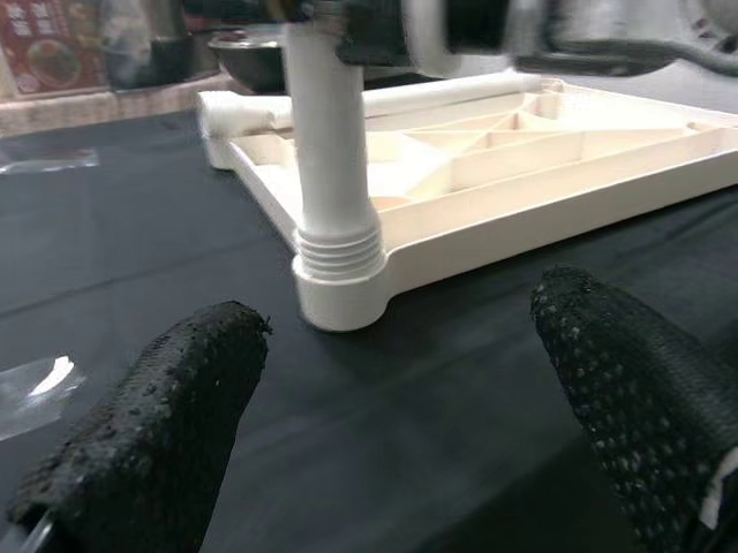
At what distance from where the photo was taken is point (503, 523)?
18.7 cm

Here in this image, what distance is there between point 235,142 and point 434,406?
1.184ft

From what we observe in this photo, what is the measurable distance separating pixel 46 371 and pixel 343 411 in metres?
0.170

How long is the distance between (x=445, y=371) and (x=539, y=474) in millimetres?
68

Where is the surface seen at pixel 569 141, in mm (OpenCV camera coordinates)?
(189, -126, 444)

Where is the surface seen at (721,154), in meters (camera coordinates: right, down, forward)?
(0.290, -0.098, 0.382)

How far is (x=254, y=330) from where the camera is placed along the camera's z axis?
9.3 centimetres

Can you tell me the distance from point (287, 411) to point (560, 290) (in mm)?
171

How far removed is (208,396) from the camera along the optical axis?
0.237ft

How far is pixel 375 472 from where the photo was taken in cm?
19.7

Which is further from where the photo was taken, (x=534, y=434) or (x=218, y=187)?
(x=218, y=187)

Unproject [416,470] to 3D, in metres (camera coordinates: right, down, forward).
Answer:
(0.019, 0.084, 0.197)

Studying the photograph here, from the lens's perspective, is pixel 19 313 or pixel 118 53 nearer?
pixel 19 313

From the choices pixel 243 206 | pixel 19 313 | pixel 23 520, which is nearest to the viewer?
pixel 23 520

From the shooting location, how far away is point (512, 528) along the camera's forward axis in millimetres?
188

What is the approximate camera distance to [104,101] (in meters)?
1.016

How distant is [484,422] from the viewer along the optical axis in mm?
217

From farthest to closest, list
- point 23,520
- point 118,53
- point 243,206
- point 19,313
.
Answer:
point 118,53
point 243,206
point 19,313
point 23,520

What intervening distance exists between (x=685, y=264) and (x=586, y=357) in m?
0.303

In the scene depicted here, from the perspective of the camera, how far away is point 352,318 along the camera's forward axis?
0.882ft

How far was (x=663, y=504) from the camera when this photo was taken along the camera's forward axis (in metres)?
0.064

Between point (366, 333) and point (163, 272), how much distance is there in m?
0.170

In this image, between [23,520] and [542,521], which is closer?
[23,520]
